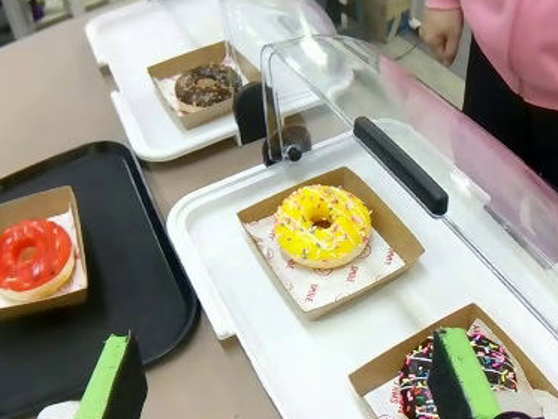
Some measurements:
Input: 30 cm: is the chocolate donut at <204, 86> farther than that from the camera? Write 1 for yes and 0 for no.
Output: 1
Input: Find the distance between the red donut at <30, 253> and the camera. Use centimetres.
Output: 49.9 cm.
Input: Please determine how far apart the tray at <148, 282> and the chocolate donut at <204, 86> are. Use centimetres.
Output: 30.0 cm.
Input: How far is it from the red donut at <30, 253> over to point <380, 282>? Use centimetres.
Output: 33.9 cm.
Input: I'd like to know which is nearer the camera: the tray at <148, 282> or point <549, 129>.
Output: The tray at <148, 282>.
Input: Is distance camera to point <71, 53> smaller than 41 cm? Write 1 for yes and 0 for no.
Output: 0
